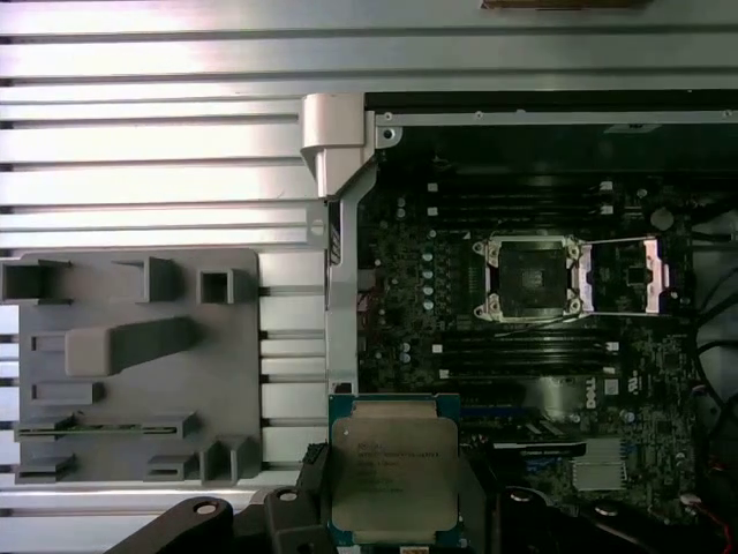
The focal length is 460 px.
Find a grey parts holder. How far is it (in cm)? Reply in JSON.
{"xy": [140, 339], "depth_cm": 32.0}
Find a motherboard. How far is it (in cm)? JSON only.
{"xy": [528, 294], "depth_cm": 39.5}
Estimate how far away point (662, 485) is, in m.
0.394
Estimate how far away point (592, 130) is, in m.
0.265
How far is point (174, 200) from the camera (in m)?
0.420
